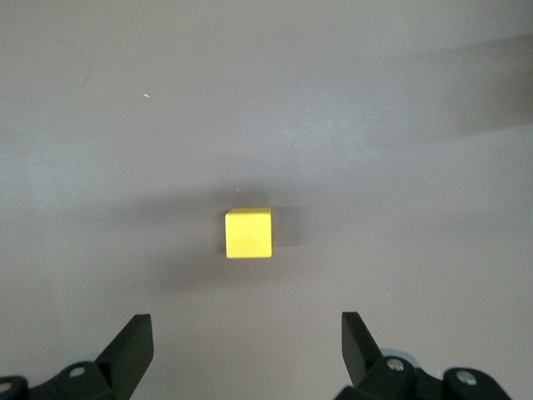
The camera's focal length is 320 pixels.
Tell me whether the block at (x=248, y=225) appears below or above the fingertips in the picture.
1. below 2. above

2. above

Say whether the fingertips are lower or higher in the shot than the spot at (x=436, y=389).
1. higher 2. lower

1. higher

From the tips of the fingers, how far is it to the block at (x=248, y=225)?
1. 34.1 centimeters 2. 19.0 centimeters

2. 19.0 centimeters

